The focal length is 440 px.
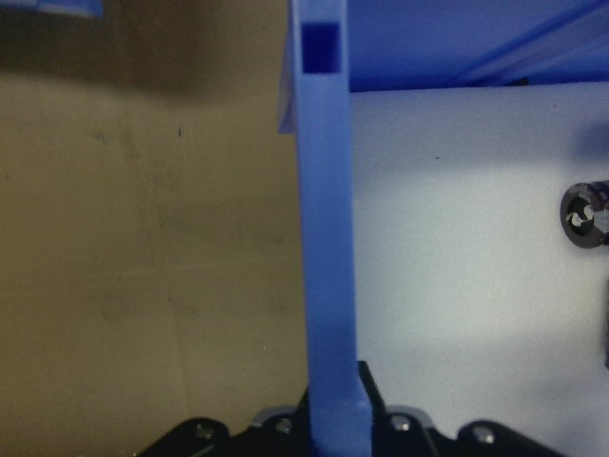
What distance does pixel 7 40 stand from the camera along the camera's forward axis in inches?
11.98

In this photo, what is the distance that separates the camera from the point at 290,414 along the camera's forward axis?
0.391 ft

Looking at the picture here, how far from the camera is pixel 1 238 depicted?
324mm

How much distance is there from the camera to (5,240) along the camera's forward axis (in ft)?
1.065

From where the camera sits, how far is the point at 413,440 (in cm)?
10.8

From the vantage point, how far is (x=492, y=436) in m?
0.106

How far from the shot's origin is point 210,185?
0.324 metres
